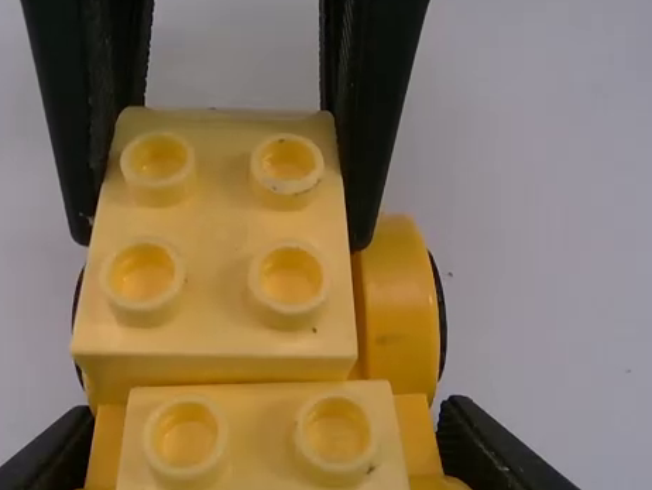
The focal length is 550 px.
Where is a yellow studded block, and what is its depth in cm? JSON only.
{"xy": [261, 483], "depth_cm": 5.8}
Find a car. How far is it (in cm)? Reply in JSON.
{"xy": [397, 312], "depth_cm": 8.1}
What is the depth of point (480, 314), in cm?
11.8
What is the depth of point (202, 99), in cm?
16.3
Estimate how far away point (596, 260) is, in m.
0.126
